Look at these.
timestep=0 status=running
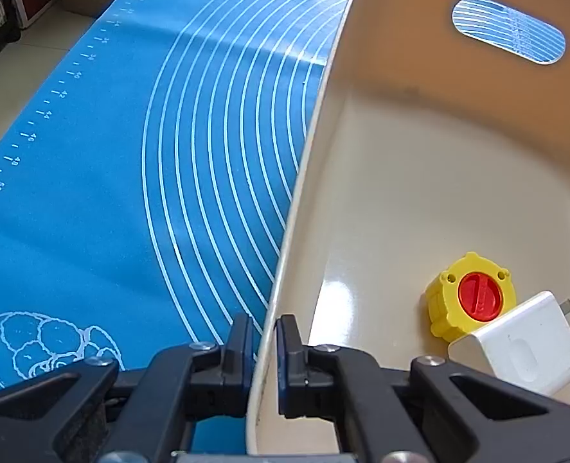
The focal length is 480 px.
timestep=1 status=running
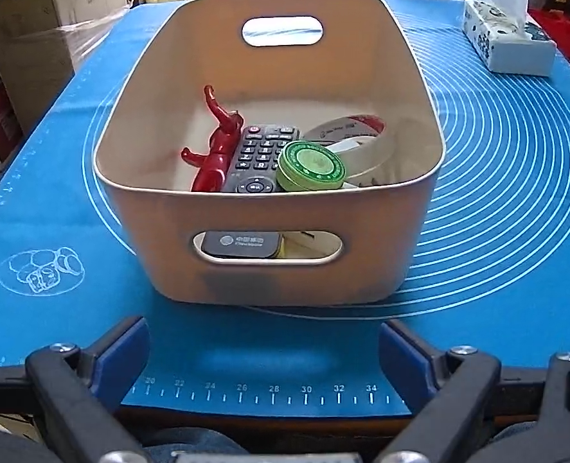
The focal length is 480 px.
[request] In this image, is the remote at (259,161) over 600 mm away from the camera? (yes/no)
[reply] no
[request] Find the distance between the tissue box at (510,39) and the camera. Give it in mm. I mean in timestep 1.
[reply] 506 mm
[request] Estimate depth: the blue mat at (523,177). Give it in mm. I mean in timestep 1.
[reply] 407 mm
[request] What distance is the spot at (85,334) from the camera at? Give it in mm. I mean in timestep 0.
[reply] 218 mm
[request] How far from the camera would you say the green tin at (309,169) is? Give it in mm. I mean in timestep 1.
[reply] 334 mm
